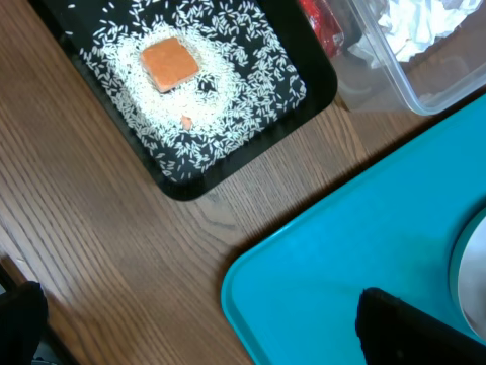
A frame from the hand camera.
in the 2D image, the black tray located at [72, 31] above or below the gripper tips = above
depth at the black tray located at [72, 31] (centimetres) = 28.5
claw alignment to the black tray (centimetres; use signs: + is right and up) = (-11.4, 6.6)
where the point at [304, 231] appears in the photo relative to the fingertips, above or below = above
